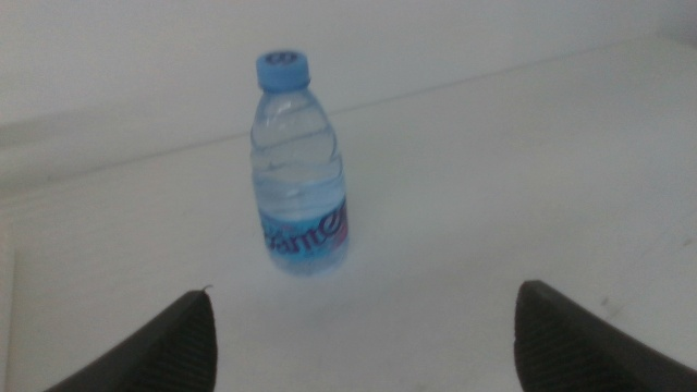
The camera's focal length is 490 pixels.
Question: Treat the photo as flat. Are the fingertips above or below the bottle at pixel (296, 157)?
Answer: Below.

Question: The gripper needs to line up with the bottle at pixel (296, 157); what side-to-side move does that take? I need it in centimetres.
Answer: 3.8 cm to the left.

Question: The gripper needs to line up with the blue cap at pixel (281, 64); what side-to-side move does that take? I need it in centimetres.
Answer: 4.4 cm to the left.

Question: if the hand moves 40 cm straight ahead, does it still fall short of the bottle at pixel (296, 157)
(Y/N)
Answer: N.

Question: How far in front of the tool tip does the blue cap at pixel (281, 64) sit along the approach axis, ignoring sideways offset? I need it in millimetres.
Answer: 204 mm.

